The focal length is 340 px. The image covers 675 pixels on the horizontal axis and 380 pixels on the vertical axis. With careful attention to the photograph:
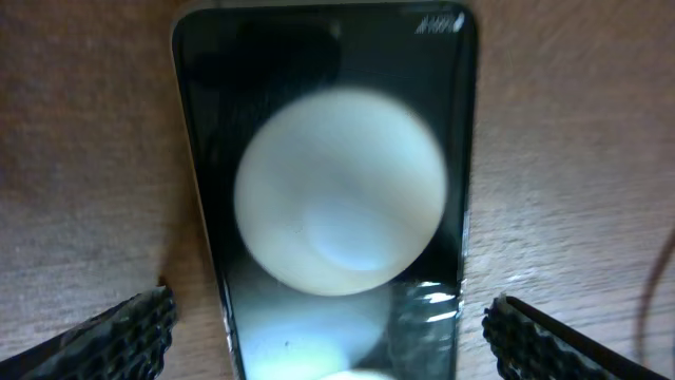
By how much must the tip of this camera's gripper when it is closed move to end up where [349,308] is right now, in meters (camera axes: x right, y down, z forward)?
(0.004, 0.003, 0.011)

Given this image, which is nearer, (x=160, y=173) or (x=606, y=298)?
(x=160, y=173)

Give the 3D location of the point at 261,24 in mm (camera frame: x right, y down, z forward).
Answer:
(-18, -39, 81)

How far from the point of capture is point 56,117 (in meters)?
0.083

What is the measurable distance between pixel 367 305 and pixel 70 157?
9.2 centimetres

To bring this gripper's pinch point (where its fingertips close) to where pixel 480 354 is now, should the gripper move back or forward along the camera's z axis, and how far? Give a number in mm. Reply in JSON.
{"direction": "forward", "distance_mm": 34}

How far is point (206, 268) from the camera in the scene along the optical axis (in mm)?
101

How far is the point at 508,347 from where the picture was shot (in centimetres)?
9.1

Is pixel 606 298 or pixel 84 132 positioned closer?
pixel 84 132

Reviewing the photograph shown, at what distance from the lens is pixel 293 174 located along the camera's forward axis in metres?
0.091

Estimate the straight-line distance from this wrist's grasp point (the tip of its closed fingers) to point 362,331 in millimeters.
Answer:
20

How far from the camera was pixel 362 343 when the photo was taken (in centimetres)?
11.1

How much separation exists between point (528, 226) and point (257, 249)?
0.090 m

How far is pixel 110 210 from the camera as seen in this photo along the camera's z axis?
3.61 inches

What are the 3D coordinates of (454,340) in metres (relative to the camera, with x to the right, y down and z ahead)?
(0.040, 0.052, 0.119)

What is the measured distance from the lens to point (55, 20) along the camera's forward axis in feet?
0.255

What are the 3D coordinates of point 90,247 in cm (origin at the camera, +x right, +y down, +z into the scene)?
(-6.9, 1.6, 9.4)

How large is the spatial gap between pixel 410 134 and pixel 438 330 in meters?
0.068

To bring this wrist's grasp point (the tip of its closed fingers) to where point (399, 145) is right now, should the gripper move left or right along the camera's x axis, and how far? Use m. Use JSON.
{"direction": "right", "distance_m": 0.018}

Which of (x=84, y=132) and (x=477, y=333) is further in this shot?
(x=477, y=333)

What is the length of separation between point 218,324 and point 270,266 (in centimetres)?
2.9

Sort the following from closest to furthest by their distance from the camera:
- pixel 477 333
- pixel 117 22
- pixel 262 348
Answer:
1. pixel 117 22
2. pixel 262 348
3. pixel 477 333

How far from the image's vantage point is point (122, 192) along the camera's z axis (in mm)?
91

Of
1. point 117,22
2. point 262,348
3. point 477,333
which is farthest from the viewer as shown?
point 477,333

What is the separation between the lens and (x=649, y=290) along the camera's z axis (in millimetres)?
136

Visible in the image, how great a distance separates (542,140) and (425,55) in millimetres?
51

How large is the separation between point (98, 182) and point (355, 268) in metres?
0.074
